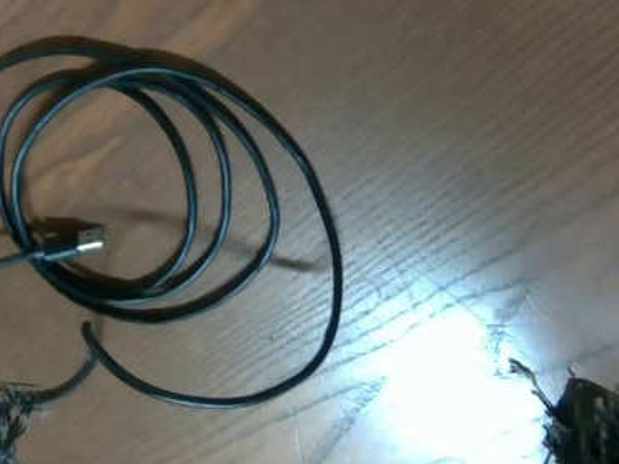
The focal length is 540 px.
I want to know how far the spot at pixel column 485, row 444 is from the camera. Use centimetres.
around 29.3 centimetres
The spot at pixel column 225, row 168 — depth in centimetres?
around 26.3 centimetres
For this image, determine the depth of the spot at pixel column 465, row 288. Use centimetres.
around 27.0 centimetres
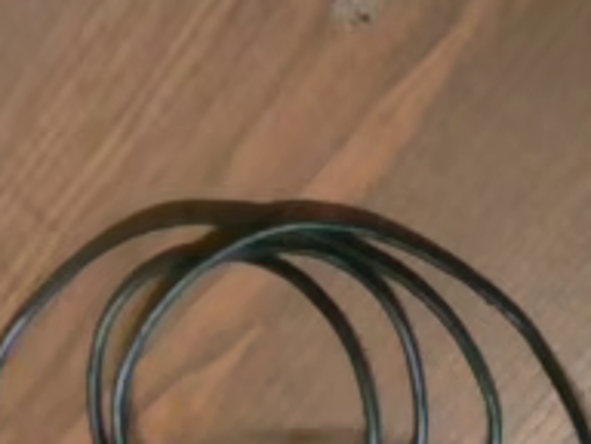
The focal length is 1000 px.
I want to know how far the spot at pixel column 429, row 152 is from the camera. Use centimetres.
around 32.7 centimetres
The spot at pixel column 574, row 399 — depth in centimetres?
around 31.0 centimetres
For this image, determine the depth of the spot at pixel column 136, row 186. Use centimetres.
around 37.0 centimetres
